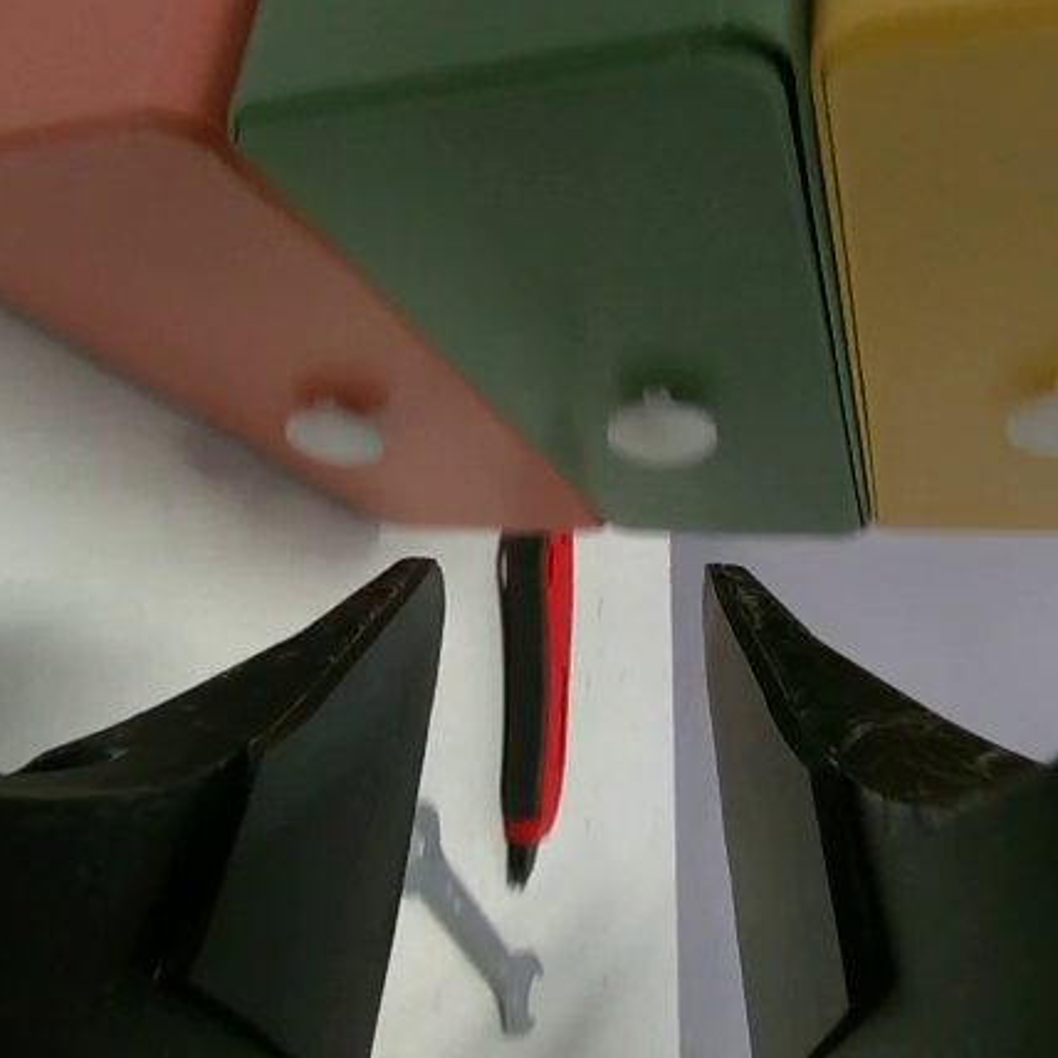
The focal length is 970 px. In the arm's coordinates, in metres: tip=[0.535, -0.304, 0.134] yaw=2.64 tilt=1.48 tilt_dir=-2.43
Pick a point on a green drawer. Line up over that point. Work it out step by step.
Green drawer: pixel (520, 82)
Where the gripper would land: (9, 610)
Error right in the image ~ -0.063 m, ignoring height (the point only appears right of the landing spot because of the viewpoint)
Error up in the image ~ 0.040 m
Image right, in the arm's axes = (cos(yaw), sin(yaw)) = (cos(2.64), sin(2.64)) = (-0.877, 0.481)
Image up, in the arm's axes = (-sin(yaw), cos(yaw)) = (-0.481, -0.877)
Move = error right * image right + error up * image up = -0.063 * (-0.877, 0.481) + 0.040 * (-0.481, -0.877) = (0.036, -0.065) m
Goal = tip + move = (0.535, -0.304) + (0.036, -0.065) = (0.571, -0.369) m
Length of the move = sqrt(0.036**2 + (-0.065)**2) = 0.074 m
Lined up to begin with (within 0.02 m)? 0.074 >= 0.02, so no
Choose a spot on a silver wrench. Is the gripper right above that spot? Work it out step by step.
Silver wrench: pixel (433, 883)
Where the gripper would land: (9, 610)
Error right in the image ~ 0.188 m
Error up in the image ~ -0.062 m
Image right, in the arm's axes = (cos(yaw), sin(yaw)) = (cos(2.64), sin(2.64)) = (-0.877, 0.481)
Image up, in the arm's axes = (-sin(yaw), cos(yaw)) = (-0.481, -0.877)
Move = error right * image right + error up * image up = 0.188 * (-0.877, 0.481) + (-0.062) * (-0.481, -0.877) = (-0.135, 0.145) m
Goal = tip + move = (0.535, -0.304) + (-0.135, 0.145) = (0.400, -0.159) m
Length of the move = sqrt((-0.135)**2 + 0.145**2) = 0.198 m
Lined up (within 0.02 m)? 0.198 >= 0.02, so no
